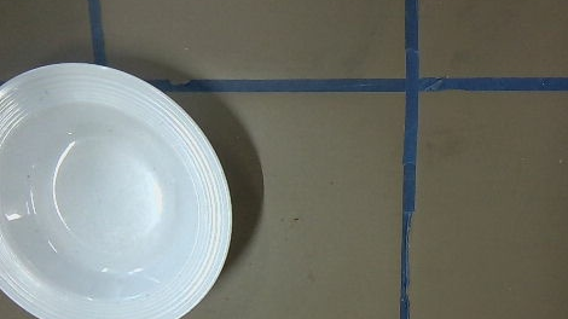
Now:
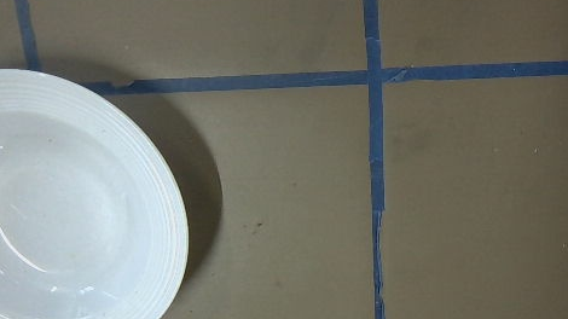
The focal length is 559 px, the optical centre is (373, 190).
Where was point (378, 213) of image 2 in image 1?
[409, 214]
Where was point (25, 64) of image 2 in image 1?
[93, 60]
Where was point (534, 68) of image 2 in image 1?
[563, 83]
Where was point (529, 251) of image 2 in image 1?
[551, 258]
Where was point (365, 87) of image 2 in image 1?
[403, 94]
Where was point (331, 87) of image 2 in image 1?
[371, 93]
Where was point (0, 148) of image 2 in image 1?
[65, 135]
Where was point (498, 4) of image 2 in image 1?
[531, 22]
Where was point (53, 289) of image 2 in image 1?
[104, 270]
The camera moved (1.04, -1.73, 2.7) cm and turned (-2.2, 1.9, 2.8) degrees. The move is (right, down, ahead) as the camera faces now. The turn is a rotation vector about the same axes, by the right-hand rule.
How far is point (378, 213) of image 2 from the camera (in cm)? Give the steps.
Same point in image 1: (409, 214)
Lens distortion: small
With the camera's turn undone = (409, 214) rotated by (2.2, -1.9, -2.8) degrees = (391, 191)
Parallax in y = 191 - 213 = -22 px
Pixels from centre = 191 - 190 = 1 px
Depth = (focal length * move down - pixels from centre * move ahead) / parallax = (559 * (-1.73) - 1 * 2.7) / (-22) = (-967.07 - 2.7) / (-22) = -969.77 / (-22) = 44.1 cm
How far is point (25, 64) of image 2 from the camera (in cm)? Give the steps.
Same point in image 1: (93, 60)
Lens distortion: small
With the camera's turn undone = (93, 60) rotated by (2.2, -1.9, -2.8) degrees = (60, 49)
Parallax in x = 60 - 25 = 35 px
Pixels from centre = 60 - 373 = -313 px
Depth = (focal length * move right - pixels from centre * move ahead) / parallax = (559 * 1.04 - (-313) * 2.7) / 35 = (581.36 - (-845.1)) / 35 = 1426.46 / 35 = 40.8 cm
